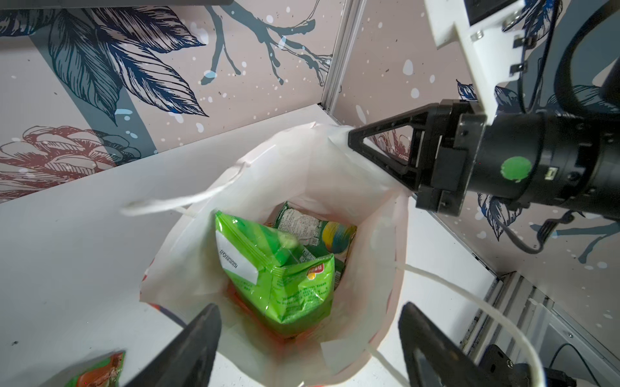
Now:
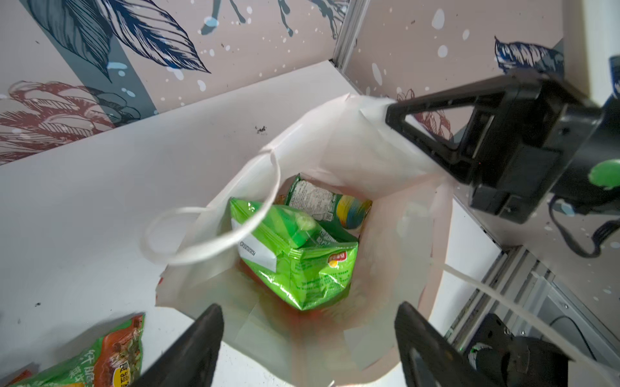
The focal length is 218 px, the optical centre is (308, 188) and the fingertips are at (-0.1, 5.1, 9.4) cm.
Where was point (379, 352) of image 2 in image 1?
[352, 357]
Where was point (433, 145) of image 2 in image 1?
[387, 161]
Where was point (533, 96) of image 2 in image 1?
[447, 113]
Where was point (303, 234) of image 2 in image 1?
[285, 252]
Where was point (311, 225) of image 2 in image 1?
[293, 243]
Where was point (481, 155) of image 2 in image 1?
[421, 163]
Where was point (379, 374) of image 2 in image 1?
[350, 375]
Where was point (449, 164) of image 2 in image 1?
[401, 175]
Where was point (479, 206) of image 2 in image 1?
[423, 205]
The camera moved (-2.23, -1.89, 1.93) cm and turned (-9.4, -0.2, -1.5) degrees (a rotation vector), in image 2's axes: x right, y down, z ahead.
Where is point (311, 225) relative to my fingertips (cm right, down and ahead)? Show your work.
Match in image 1: (293, 243)
Lens distortion: small
Corrected for the turn = (293, 243) rotated by (9.4, 0.2, 1.5) degrees = (293, 206)
Parallax in y = 206 - 225 = -19 px
Pixels from centre = 206 - 188 = 18 px
Depth = (focal length * move down - pixels from centre * move ahead) / parallax = (218 * (-1.89) - 18 * 1.93) / (-19) = (-412.02 - 34.74) / (-19) = -446.76 / (-19) = 23.5 cm
Right of the camera: about 0.2 cm
Down from the camera: about 3.8 cm
From the fingertips = (right, down, depth) - fingertips = (0.2, 3.8, 23.5) - (-0.1, 5.1, 9.4) = (0.3, -1.3, 14.1) cm
If I closed now, would that point be between the fingertips? no
